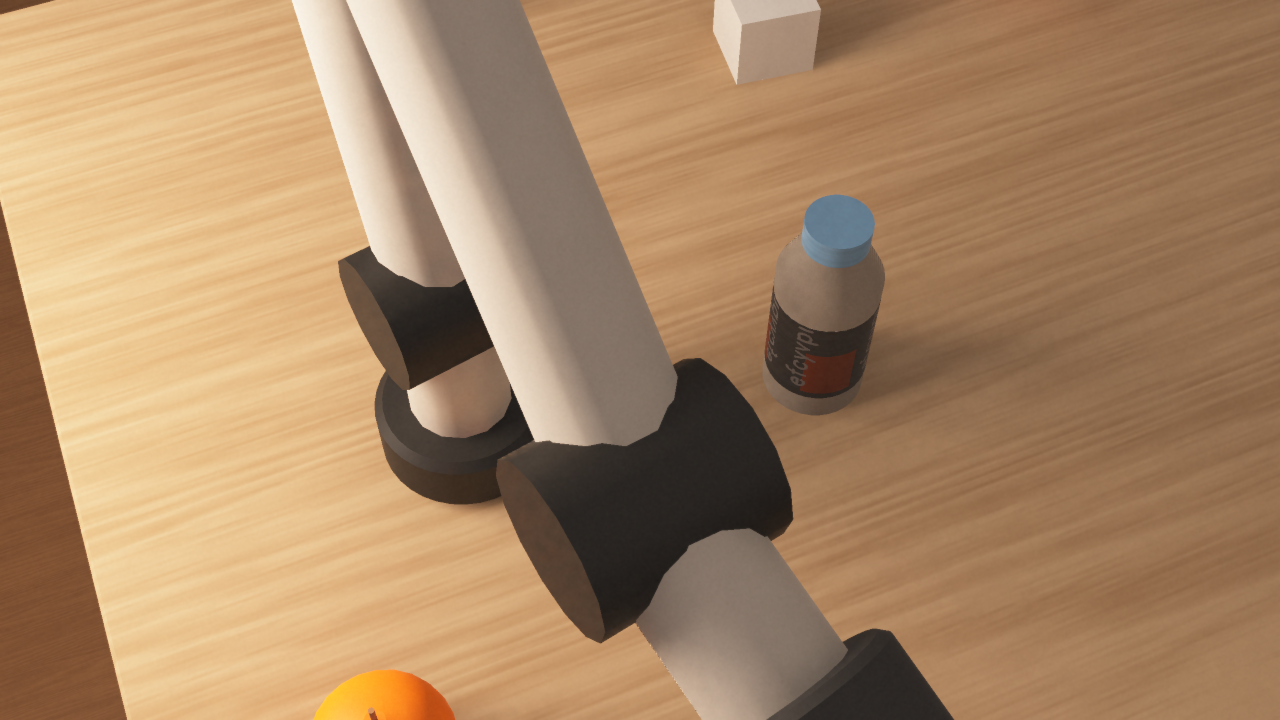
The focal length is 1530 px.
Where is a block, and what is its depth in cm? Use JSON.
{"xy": [766, 36], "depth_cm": 83.1}
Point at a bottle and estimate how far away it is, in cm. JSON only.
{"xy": [824, 308], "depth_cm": 66.4}
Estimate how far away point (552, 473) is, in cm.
42.0
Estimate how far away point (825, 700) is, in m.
0.41
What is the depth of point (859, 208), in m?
0.66
